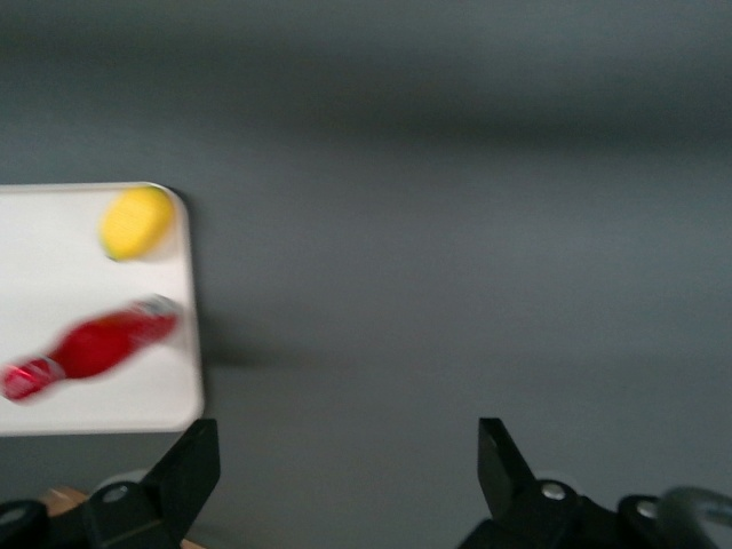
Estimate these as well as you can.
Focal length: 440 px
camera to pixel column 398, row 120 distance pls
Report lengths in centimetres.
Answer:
~45.4 centimetres
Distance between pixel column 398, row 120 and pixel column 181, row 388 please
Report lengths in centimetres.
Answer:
~37.1 centimetres
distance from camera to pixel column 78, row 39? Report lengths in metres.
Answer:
~0.440 metres
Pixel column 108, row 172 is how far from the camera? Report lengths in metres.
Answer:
~0.456 metres
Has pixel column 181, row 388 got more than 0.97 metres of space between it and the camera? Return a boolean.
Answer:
false
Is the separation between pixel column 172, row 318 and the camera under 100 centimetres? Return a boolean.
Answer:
true
